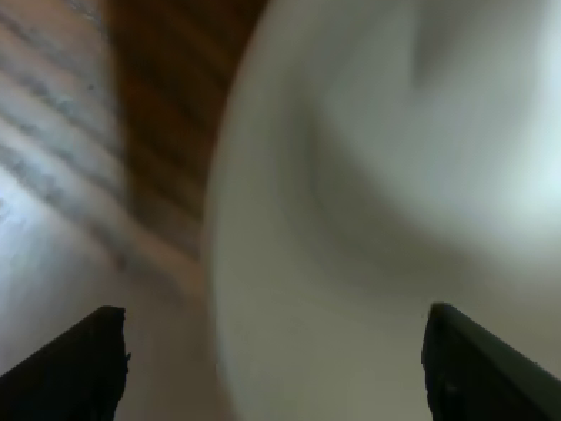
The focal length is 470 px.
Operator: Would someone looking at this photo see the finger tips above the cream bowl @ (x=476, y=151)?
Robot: no
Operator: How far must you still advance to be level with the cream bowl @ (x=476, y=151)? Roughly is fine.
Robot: 0.05 m
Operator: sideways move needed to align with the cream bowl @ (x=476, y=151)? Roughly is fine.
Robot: right by 0.06 m
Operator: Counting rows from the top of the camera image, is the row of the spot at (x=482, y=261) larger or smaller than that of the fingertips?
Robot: smaller
